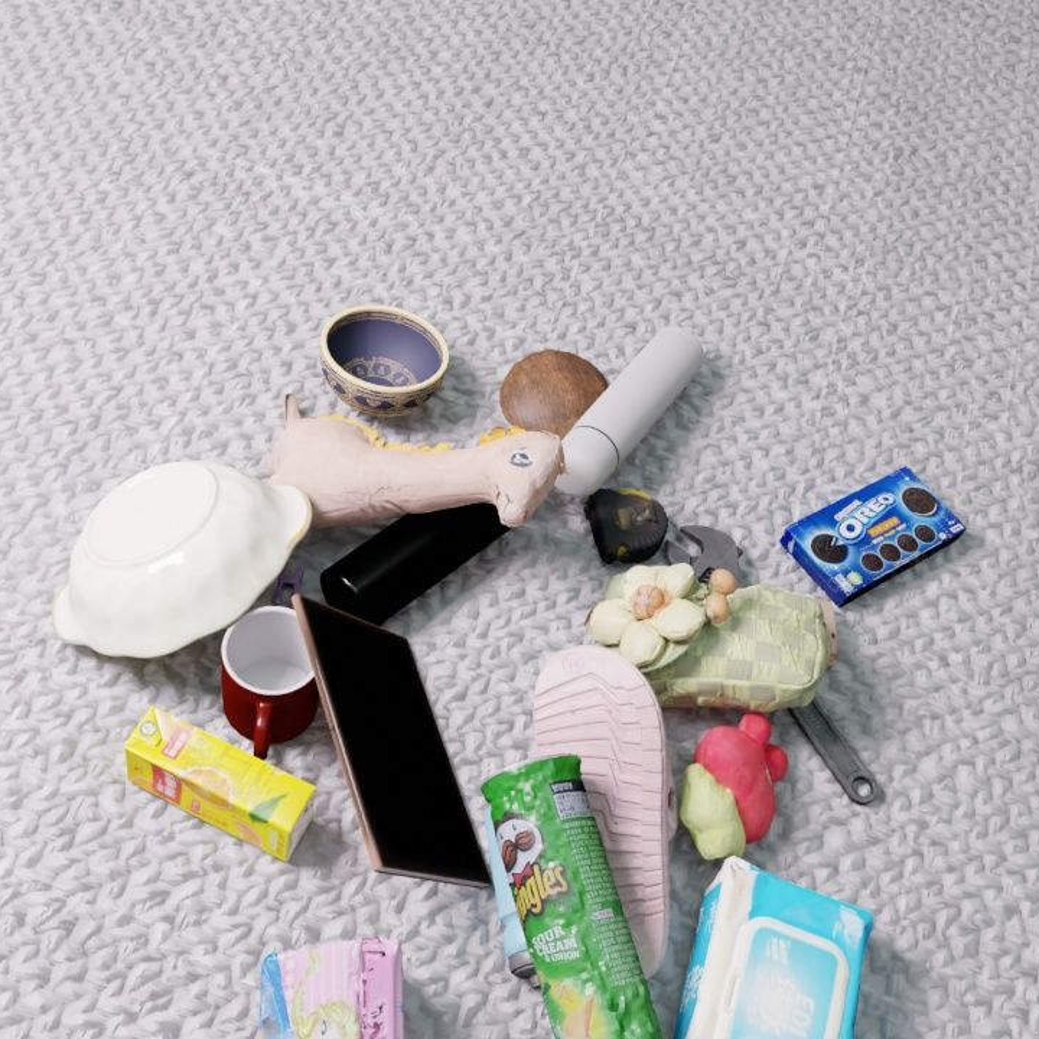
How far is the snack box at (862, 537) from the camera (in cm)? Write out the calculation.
Opposite edges: (805, 572), (938, 496)
Real span ≈ 13.5 cm
Span in the image = √((938 − 805)² + (572 − 496)²) = 153 px
Focal length ≈ 1320 px
Depth = focal length × real span / span in the image = 1320 × 13.5 / 153 = 116.5 cm
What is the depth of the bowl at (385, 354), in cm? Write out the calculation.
Opposite edges: (320, 360), (448, 360)
Real span ≈ 11.4 cm
Span in the image = 448 − 320 = 128 px
Depth = focal length × real span / span in the image = 1320 × 11.4 / 128 = 117.6 cm
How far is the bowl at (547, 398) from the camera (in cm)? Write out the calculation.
Opposite edges: (576, 355), (513, 425)
Real span ≈ 8.7 cm
Span in the image = √((576 − 513)² + (425 − 355)²) = 94 px
Depth = focal length × real span / span in the image = 1320 × 8.7 / 94 = 122.2 cm
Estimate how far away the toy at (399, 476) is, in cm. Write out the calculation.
Opposite edges: (271, 451), (551, 492)
Real span ≈ 22.9 cm
Span in the image = √((551 − 271)² + (492 − 451)²) = 283 px
Depth = focal length × real span / span in the image = 1320 × 22.9 / 283 = 106.8 cm
